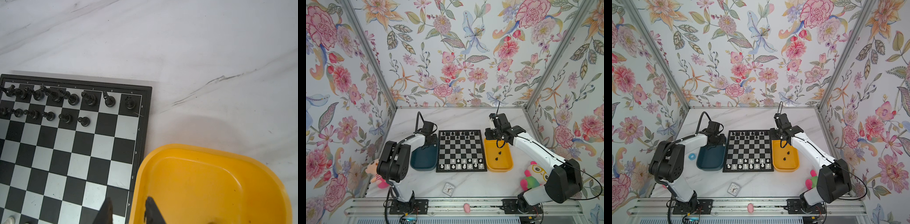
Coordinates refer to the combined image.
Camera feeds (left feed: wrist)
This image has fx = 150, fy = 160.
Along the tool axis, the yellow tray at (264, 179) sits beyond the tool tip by 5.9 cm.
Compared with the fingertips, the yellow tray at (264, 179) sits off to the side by 15.8 cm to the right.
